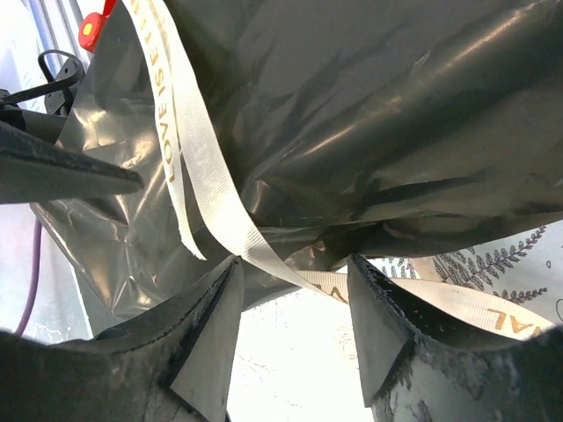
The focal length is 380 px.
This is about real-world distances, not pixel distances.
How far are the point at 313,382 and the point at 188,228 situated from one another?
0.421 ft

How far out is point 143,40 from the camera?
20.0 centimetres

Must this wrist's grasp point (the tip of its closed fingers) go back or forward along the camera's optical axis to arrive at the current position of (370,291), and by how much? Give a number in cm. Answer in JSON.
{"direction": "back", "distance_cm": 4.9}

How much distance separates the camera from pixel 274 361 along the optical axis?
248 millimetres

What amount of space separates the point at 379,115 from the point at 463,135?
0.023 metres

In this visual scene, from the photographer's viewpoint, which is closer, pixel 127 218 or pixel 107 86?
pixel 107 86

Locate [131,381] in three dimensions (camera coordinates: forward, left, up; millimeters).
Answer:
(52, 20, -23)

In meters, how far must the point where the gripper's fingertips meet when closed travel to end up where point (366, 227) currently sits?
0.032

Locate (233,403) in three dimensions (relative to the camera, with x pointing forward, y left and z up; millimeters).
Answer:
(268, 34, -136)

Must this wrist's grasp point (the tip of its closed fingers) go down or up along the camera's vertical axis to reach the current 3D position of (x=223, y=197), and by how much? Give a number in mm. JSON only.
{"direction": "up", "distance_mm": 26}

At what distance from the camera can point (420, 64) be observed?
9.8cm

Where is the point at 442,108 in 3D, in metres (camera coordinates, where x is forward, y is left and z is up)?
(0.098, -0.042, 0.027)

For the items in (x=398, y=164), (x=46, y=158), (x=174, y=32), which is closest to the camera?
(x=398, y=164)

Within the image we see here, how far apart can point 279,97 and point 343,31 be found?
0.109 ft

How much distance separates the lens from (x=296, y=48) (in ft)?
0.452

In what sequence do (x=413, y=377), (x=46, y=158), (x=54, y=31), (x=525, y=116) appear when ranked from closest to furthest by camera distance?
(x=413, y=377) → (x=525, y=116) → (x=46, y=158) → (x=54, y=31)

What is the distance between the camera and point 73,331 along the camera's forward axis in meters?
0.390

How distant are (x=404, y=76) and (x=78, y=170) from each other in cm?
13.0

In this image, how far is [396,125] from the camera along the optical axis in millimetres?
107

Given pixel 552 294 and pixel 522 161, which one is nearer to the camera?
pixel 522 161

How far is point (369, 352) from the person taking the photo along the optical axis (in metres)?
0.100

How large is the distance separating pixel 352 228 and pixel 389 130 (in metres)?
0.052

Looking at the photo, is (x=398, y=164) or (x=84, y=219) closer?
(x=398, y=164)

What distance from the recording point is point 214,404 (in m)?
0.096

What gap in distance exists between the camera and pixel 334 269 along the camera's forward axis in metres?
0.170

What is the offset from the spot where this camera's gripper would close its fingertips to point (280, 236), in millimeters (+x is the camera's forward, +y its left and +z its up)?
(4, 6, 10)
